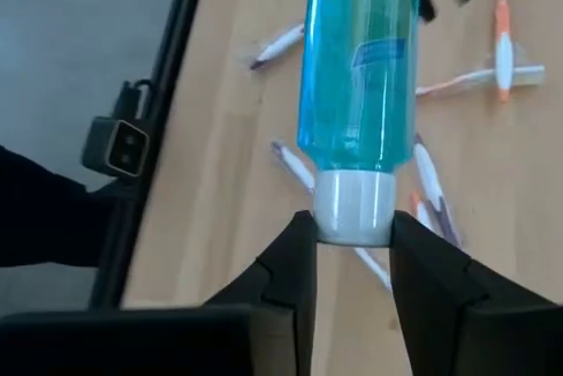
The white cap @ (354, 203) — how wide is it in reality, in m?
0.021 m
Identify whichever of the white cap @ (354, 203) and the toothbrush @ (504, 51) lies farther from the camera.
The toothbrush
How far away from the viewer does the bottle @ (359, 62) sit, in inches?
3.9 in
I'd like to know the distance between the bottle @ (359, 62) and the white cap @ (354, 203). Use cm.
3.7 cm
